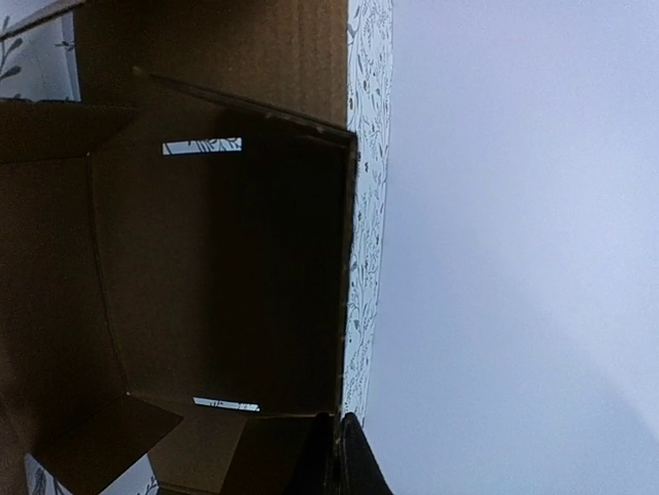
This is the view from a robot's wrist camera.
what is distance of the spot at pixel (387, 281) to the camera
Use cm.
Depth: 63.0 centimeters.
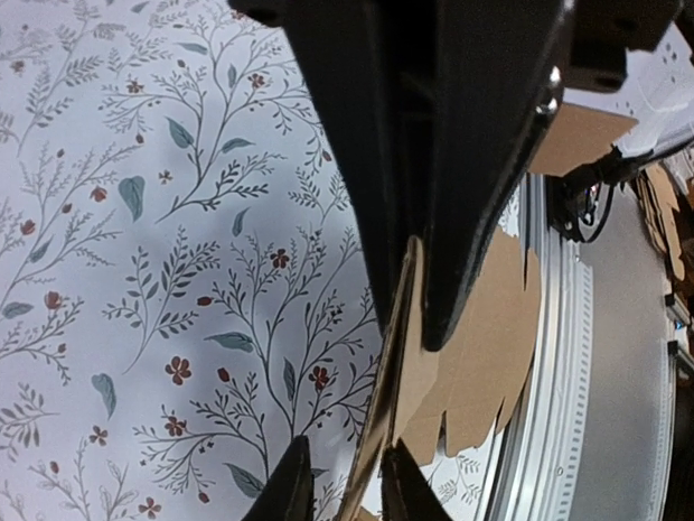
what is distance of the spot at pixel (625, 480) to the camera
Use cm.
Depth: 41.0 centimeters.
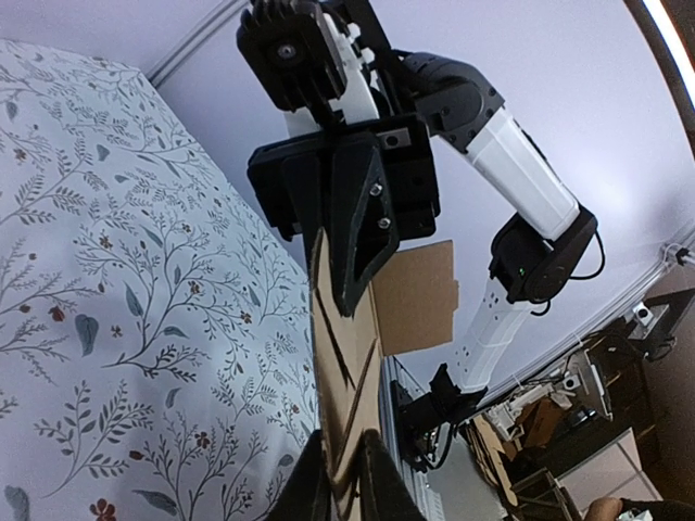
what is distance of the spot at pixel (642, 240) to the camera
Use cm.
Depth: 70.0 centimeters.
